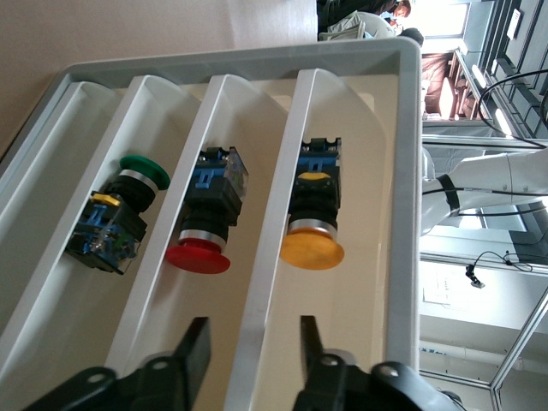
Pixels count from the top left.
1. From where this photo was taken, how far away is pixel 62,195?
255 mm
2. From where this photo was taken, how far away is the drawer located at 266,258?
165 mm
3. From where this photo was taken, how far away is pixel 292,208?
191 mm
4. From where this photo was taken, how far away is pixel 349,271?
220 mm
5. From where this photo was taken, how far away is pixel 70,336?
204 mm
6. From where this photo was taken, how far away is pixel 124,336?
165 mm
